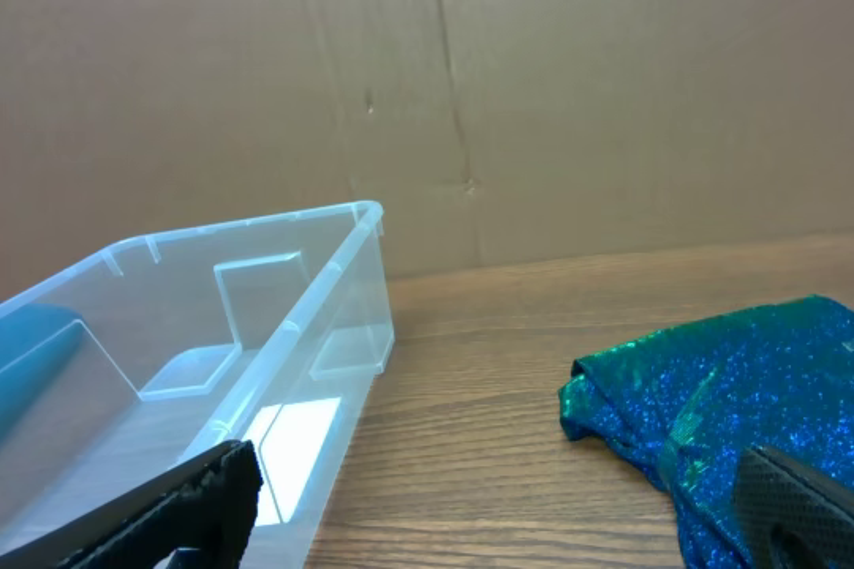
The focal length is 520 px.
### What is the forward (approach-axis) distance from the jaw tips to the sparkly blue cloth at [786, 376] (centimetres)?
Roughly 19.4 centimetres.

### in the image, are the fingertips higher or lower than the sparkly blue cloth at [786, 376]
Lower.

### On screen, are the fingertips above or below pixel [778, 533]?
Above.

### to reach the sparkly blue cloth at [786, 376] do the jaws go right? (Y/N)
Y.

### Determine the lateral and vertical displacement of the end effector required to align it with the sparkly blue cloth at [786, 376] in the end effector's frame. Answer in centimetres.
Right by 18.0 centimetres, down by 11.4 centimetres.

